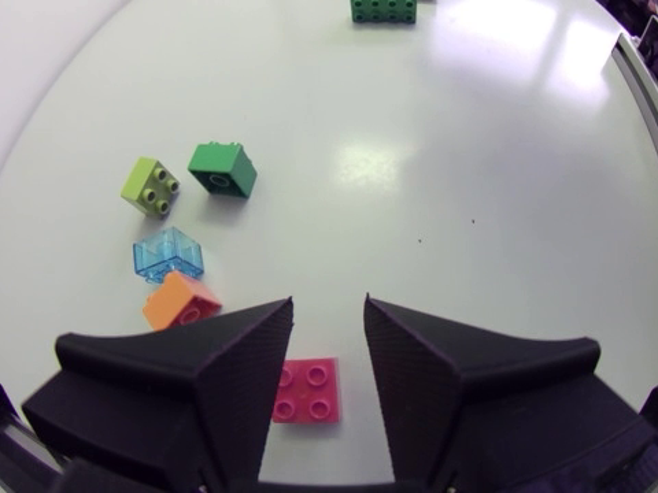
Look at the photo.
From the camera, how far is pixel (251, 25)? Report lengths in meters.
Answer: The depth of pixel (251, 25) is 0.265 m.
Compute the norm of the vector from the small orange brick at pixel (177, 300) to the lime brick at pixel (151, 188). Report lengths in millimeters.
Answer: The distance from the small orange brick at pixel (177, 300) to the lime brick at pixel (151, 188) is 84 mm.
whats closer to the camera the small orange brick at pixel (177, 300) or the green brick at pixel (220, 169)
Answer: Out of the small orange brick at pixel (177, 300) and the green brick at pixel (220, 169), closest to the camera is the small orange brick.
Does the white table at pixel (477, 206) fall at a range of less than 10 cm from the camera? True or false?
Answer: false
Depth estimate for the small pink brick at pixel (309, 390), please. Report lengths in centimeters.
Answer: The z-distance from the camera to the small pink brick at pixel (309, 390) is 13.1 cm.
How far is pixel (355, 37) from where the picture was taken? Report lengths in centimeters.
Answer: The distance between the lens and pixel (355, 37) is 23.4 cm.
